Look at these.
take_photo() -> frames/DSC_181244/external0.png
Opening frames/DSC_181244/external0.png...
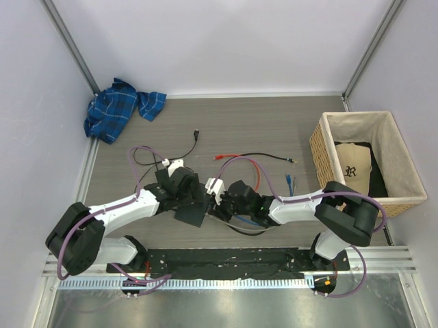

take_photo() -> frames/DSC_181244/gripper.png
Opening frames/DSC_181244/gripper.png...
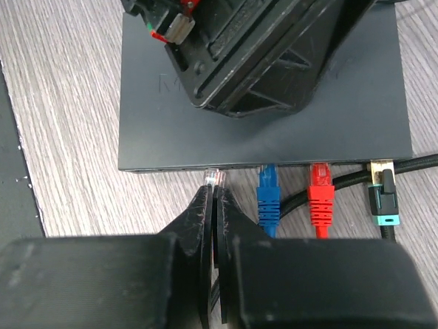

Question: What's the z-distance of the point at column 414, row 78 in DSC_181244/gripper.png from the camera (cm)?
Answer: Seen from the camera, the point at column 414, row 78 in DSC_181244/gripper.png lies at a depth of 17.2 cm.

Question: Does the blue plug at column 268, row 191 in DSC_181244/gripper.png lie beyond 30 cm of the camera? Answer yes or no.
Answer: no

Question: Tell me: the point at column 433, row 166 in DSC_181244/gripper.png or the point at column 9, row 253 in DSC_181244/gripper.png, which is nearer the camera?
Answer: Of the two, the point at column 433, row 166 in DSC_181244/gripper.png and the point at column 9, row 253 in DSC_181244/gripper.png, the one nearest the camera is the point at column 9, row 253 in DSC_181244/gripper.png.

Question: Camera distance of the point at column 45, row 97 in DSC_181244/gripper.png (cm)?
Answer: From the lens, the point at column 45, row 97 in DSC_181244/gripper.png is about 20.6 cm away.

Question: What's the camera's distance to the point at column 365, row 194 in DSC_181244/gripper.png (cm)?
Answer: The point at column 365, row 194 in DSC_181244/gripper.png sits 16.8 cm from the camera.

